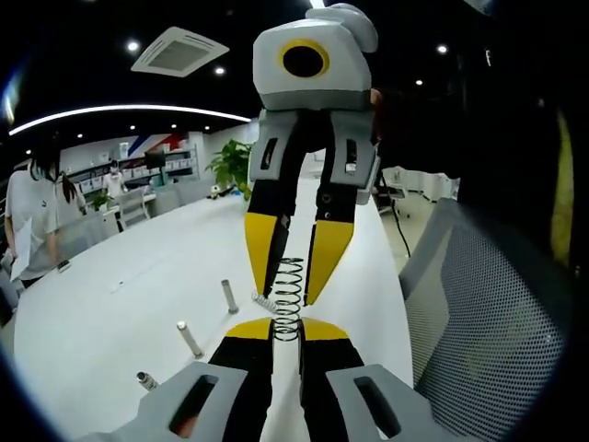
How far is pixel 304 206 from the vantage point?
878 mm

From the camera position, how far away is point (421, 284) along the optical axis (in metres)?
0.266

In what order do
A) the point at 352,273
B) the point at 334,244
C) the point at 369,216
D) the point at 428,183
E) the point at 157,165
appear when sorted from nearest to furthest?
the point at 334,244 → the point at 352,273 → the point at 369,216 → the point at 157,165 → the point at 428,183

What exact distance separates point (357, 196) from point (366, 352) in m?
0.191

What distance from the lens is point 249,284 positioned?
0.347 m

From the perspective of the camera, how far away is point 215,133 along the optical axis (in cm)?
605.4

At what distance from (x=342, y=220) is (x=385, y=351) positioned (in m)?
0.192

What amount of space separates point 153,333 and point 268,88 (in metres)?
0.340

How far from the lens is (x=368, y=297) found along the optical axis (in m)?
0.281

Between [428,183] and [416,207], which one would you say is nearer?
[416,207]

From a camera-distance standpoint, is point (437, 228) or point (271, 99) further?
point (437, 228)

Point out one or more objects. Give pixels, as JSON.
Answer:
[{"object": "spring", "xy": [287, 298]}]

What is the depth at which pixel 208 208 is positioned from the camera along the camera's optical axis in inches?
41.14

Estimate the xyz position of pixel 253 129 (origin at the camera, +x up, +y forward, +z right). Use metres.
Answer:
(3.280, 5.737, -1.222)

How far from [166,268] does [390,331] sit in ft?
1.612

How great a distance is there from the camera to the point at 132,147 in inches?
156.06

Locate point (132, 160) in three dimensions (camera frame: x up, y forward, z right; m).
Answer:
(1.907, 3.850, -4.397)

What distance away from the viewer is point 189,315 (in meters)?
0.263
